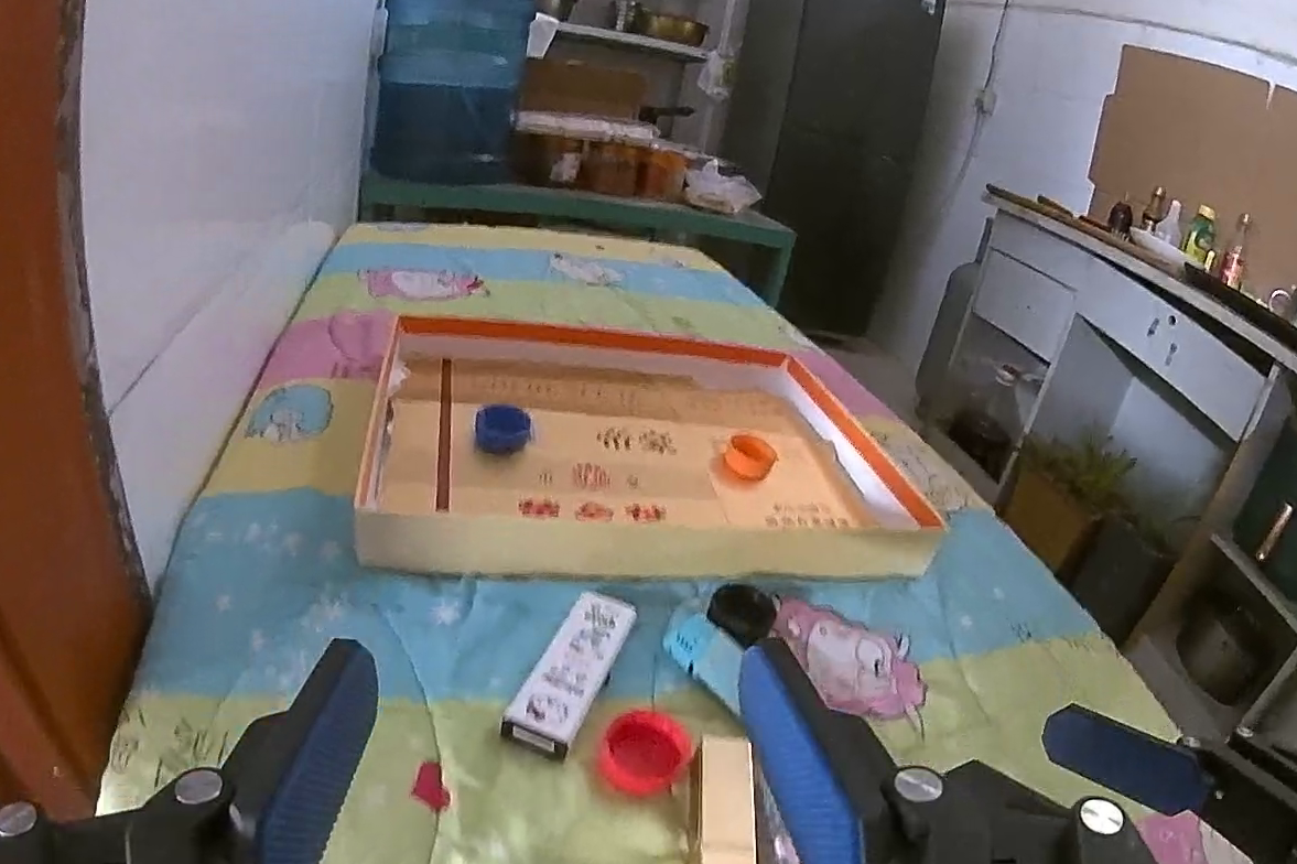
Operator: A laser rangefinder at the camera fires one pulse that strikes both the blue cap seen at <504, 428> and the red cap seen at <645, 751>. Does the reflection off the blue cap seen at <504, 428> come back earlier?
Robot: no
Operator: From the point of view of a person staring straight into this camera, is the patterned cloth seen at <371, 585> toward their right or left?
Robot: right
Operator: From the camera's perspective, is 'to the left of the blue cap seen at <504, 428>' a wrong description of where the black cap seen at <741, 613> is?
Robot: yes
